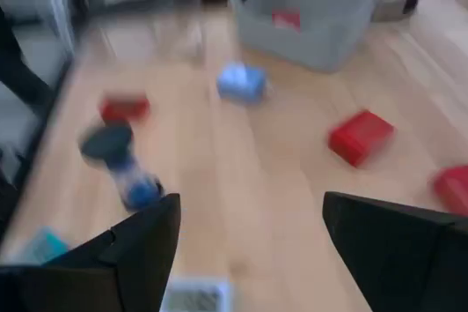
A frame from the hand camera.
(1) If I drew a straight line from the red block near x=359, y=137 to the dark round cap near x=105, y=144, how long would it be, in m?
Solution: That's roughly 0.255 meters.
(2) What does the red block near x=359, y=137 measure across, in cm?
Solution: I'd put it at 6.1 centimeters.
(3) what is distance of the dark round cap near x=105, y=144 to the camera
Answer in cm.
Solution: The camera is 24.4 centimeters from the dark round cap near x=105, y=144.
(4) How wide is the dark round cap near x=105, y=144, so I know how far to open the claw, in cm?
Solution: 4.4 centimeters, roughly.
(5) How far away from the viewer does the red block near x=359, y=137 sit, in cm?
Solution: I'd say 30.8 centimeters.
